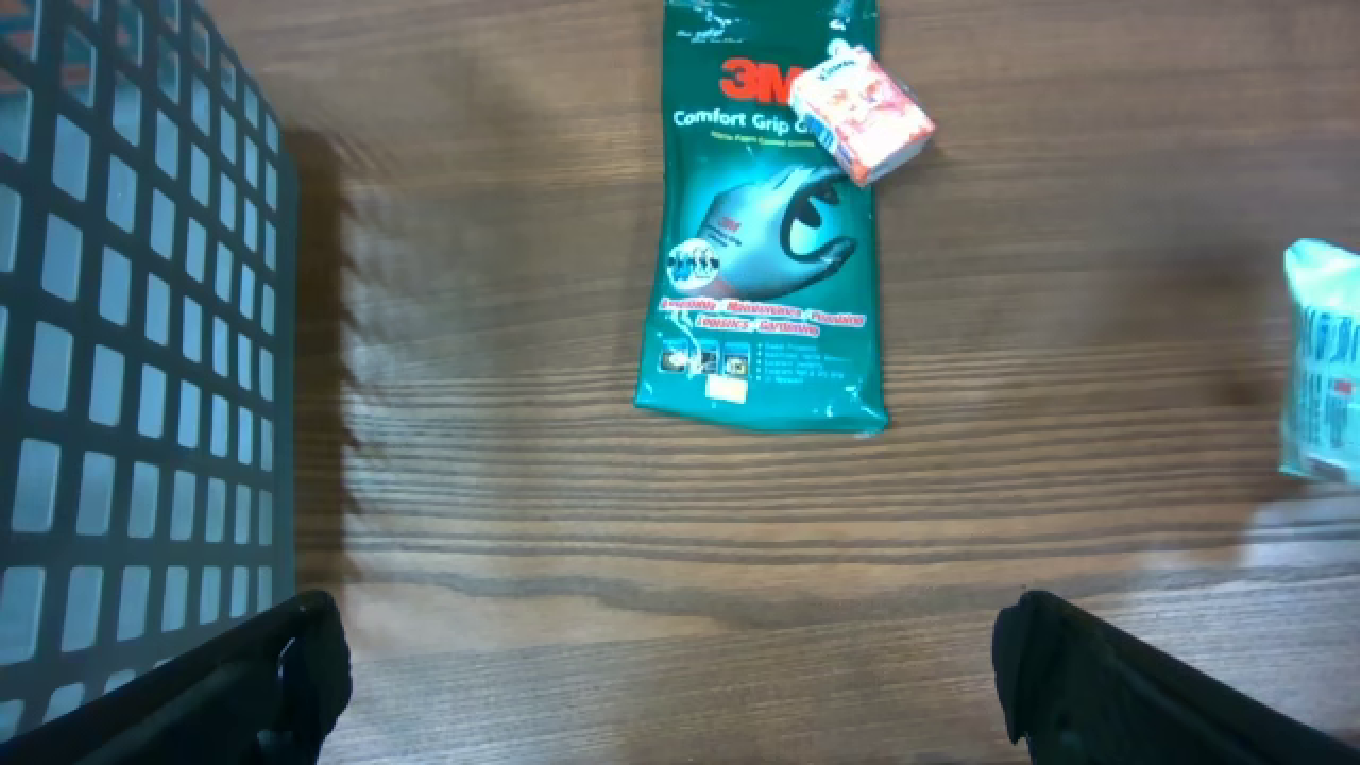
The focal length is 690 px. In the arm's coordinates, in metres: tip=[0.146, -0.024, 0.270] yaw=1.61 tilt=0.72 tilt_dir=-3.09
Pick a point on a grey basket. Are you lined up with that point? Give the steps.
Grey basket: at (149, 179)
Where the gripper would land if lowered straight down: (686, 586)
Error right in the image ≈ -0.208 m
Error up in the image ≈ 0.151 m
Image right, in the arm's axes = (cos(yaw), sin(yaw)) = (cos(1.61), sin(1.61)) = (-0.039, 0.999)
Image up, in the arm's axes = (-sin(yaw), cos(yaw)) = (-0.999, -0.039)
Move = error right × image right + error up × image up = -0.208 × (-0.039, 0.999) + 0.151 × (-0.999, -0.039) = (-0.143, -0.214) m
Target = tip + move = (0.146, -0.024) + (-0.143, -0.214) = (0.003, -0.238) m
Length of the move = √((-0.143)² + (-0.214)²) = 0.257 m
Lined up (within 0.02 m)? 0.257 ≥ 0.02, so no
